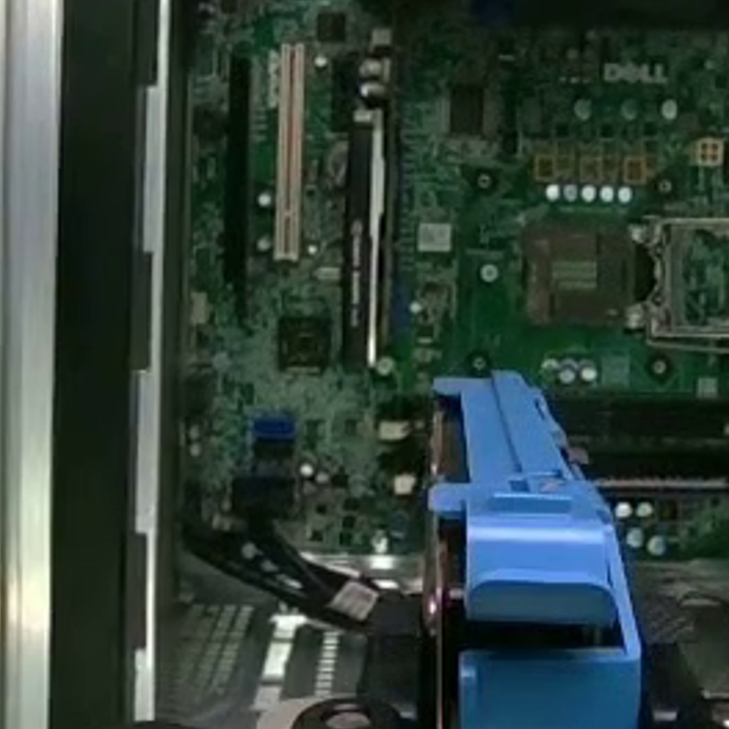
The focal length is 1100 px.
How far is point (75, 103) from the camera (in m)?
0.288
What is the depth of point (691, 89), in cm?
45.5
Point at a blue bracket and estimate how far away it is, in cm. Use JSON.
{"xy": [550, 708], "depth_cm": 12.7}
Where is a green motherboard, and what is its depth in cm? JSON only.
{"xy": [440, 191], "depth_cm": 45.1}
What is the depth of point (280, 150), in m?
0.433
